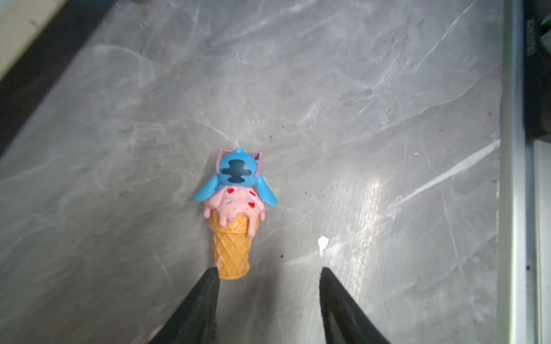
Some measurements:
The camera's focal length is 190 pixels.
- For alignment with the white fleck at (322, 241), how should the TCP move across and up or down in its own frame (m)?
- 0.041 meters right / 0.022 meters down
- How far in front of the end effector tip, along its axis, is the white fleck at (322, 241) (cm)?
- 4.3 centimeters
